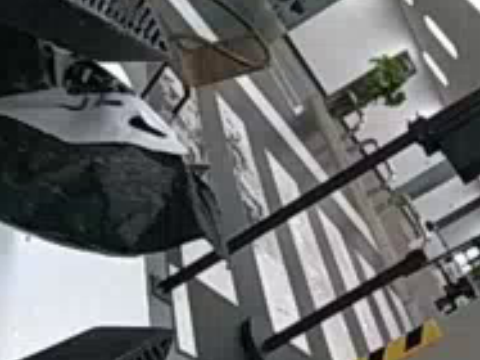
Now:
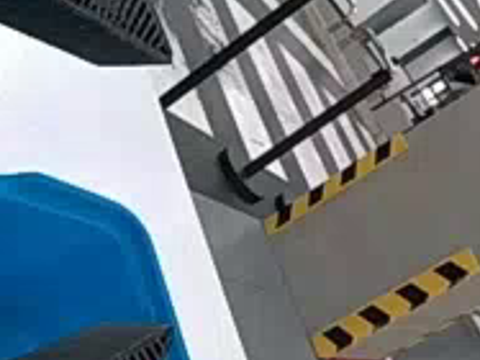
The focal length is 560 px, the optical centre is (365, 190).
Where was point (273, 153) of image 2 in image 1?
[299, 326]
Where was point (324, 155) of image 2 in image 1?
[354, 331]
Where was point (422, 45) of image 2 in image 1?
[457, 211]
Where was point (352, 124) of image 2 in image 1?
[385, 294]
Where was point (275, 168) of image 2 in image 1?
[300, 342]
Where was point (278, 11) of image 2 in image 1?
[322, 186]
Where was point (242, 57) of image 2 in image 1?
[279, 226]
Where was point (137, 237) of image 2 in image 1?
out of view
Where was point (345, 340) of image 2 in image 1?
out of view
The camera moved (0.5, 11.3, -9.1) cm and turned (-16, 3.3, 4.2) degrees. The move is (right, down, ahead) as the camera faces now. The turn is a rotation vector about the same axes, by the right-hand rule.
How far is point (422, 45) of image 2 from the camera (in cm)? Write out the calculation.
In image 1: (457, 211)
Lens distortion: small
Corrected for the turn = (457, 211) rotated by (16, -3.3, -4.2) degrees = (422, 47)
Shift in y = 47 - 45 = 2 px, too small to triangulate
Depth ≈ 1109.0 cm
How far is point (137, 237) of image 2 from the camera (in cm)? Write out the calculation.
In image 1: out of view, so can't triangulate
Depth ≈ 31.9 cm
